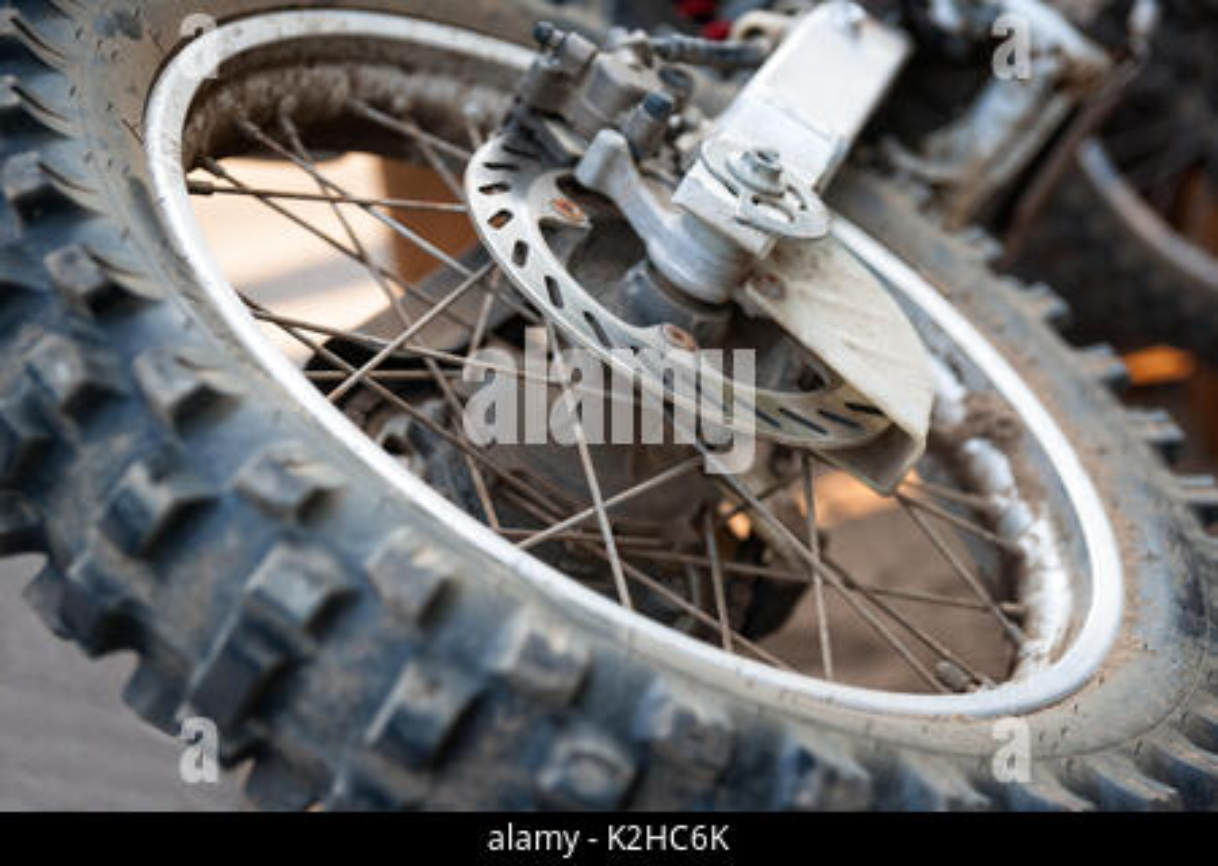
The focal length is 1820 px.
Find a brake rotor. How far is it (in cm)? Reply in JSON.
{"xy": [623, 345], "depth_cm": 76.9}
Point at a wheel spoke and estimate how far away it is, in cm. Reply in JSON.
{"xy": [826, 575], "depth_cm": 81.8}
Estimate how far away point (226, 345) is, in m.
0.679
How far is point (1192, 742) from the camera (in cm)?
76.2
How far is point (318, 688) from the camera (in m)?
0.632
